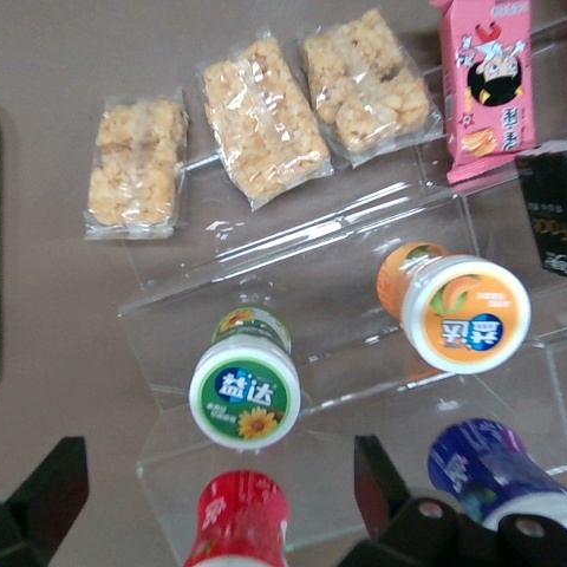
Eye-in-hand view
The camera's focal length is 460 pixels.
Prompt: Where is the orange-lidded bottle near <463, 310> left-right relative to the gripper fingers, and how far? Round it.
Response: right by 11 cm

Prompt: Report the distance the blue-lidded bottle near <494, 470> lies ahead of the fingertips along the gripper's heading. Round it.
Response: roughly 4 cm

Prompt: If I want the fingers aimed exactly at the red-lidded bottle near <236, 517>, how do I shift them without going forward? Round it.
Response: right by 0 cm, down by 7 cm

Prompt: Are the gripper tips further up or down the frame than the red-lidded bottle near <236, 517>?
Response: up

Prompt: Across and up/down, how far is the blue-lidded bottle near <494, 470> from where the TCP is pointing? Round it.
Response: right by 12 cm, down by 3 cm

